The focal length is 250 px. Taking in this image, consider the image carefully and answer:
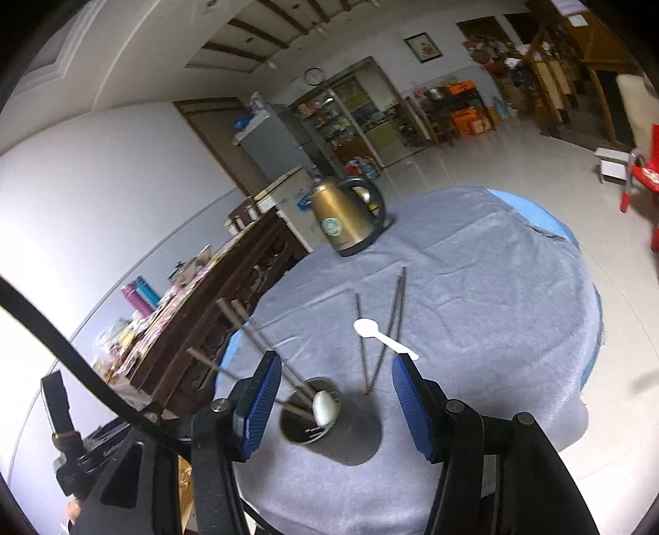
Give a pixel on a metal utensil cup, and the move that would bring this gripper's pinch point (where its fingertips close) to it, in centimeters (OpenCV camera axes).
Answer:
[354, 432], offset (1.9, 10.8, 9.9)

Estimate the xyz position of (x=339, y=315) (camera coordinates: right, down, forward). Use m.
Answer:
(0.011, 0.052, 0.520)

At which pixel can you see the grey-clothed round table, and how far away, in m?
(473,309), 0.327 m

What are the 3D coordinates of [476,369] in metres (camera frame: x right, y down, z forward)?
(0.171, 0.095, 0.260)

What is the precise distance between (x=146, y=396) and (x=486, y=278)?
77.5 cm

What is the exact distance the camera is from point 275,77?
321.0 cm

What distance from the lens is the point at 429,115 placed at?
10.818 feet

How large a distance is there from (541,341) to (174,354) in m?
0.756

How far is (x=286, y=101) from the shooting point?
3.727 m

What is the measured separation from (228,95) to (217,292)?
3978 mm

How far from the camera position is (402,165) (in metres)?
3.709

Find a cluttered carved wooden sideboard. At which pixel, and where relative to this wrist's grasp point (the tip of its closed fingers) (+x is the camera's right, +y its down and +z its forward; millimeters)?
(197, 312), offset (-400, 29, 534)

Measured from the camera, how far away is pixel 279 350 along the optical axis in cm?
55.3

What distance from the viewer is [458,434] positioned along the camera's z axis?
0.065 m

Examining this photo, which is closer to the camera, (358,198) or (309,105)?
(358,198)

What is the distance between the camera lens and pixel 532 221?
0.354 meters

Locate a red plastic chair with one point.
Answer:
(656,150)

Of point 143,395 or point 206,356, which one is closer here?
point 143,395

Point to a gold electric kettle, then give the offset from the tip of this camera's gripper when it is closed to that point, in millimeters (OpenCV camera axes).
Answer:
[348, 217], offset (37, -227, 518)

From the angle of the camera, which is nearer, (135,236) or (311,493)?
(311,493)

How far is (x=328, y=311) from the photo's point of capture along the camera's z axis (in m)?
0.556

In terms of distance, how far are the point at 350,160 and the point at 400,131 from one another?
119.5 cm
